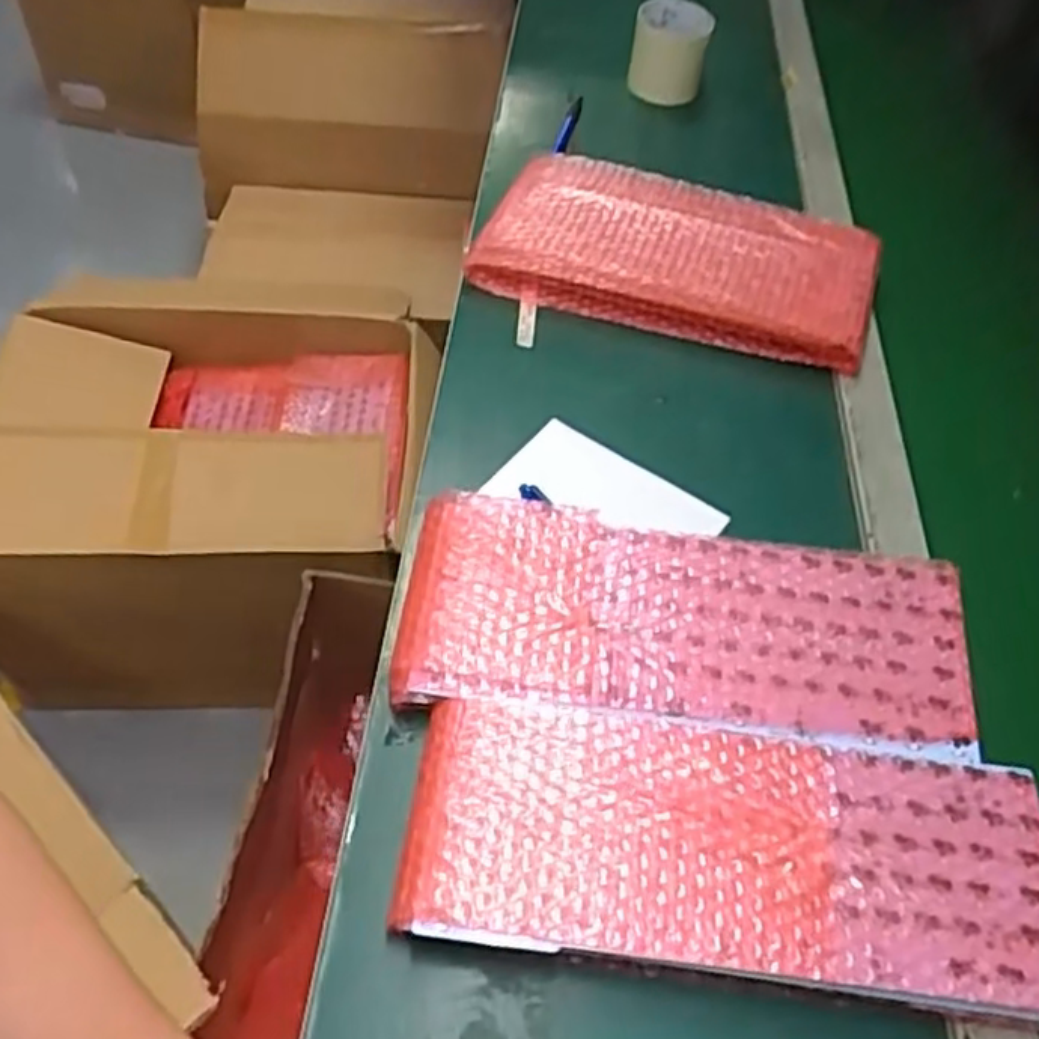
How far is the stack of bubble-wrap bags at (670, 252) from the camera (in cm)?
80.3
